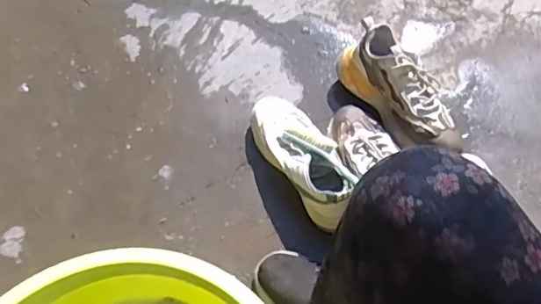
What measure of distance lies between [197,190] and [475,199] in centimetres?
57.9

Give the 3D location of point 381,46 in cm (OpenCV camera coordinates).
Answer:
(19.4, -18.5, 90.0)

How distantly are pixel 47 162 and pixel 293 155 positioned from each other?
1.413 ft

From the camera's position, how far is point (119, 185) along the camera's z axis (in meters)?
0.867

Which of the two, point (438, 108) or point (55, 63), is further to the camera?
point (55, 63)

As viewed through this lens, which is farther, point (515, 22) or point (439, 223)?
point (515, 22)

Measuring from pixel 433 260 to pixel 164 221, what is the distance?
1.837 ft

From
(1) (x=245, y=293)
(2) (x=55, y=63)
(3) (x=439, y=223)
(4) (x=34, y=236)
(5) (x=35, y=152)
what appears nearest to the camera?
(3) (x=439, y=223)

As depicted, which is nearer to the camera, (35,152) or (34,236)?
(34,236)

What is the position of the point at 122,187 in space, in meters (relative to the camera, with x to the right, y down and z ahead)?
(-0.248, 0.060, 0.866)

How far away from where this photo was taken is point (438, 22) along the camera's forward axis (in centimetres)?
108.0

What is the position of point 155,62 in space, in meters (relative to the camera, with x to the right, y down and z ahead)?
(-0.229, -0.177, 1.024)

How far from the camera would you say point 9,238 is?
823mm

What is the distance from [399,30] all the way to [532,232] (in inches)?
30.62

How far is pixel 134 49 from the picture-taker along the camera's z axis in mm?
1036

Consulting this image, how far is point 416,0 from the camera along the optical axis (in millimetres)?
1126

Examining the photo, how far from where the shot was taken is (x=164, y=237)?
81.6cm

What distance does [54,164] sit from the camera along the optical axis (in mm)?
891

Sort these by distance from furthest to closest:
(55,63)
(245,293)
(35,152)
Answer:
(55,63) → (35,152) → (245,293)

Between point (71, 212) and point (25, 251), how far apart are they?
0.090m

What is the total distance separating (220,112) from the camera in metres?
0.955

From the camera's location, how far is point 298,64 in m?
1.019

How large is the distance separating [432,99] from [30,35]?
31.59 inches
